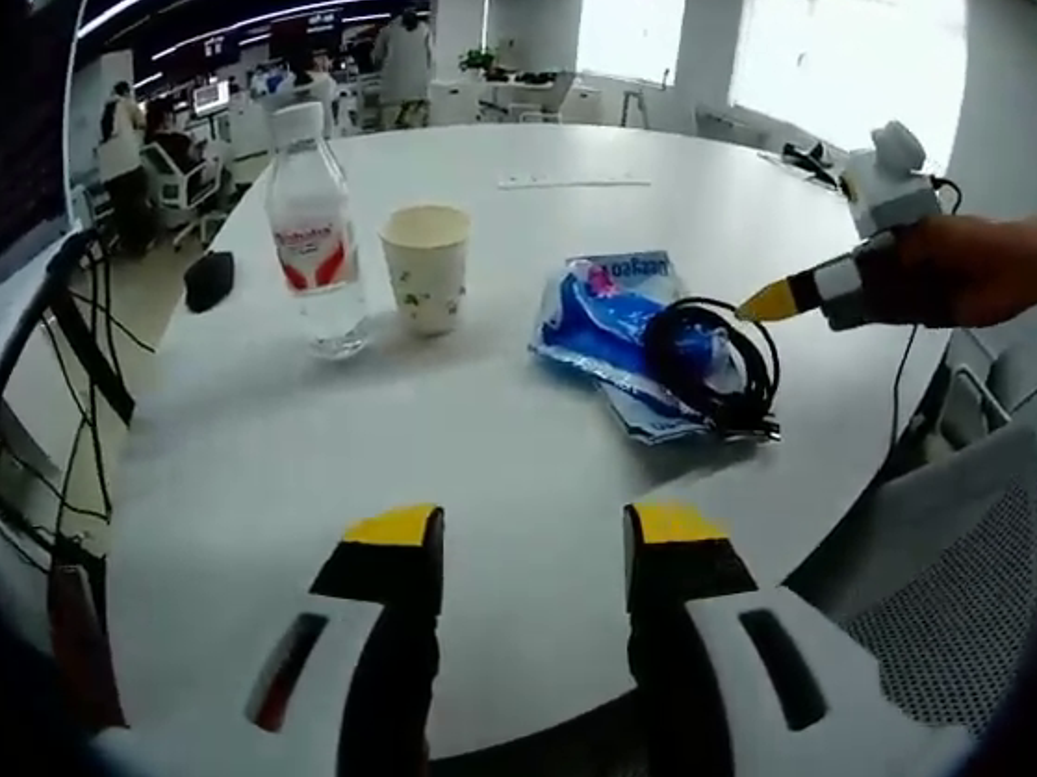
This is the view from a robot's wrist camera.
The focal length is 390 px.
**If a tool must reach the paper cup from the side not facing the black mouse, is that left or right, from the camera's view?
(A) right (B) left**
(A)

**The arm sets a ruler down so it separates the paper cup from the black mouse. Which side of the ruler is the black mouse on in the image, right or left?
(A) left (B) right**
(A)

